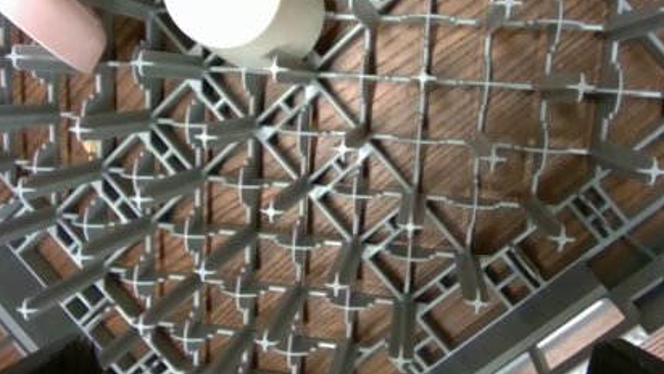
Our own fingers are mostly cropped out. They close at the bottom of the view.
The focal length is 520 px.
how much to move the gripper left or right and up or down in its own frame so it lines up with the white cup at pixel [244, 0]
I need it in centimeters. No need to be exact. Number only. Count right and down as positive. (-5, -4)
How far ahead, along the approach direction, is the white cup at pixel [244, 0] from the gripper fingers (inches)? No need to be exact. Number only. 7
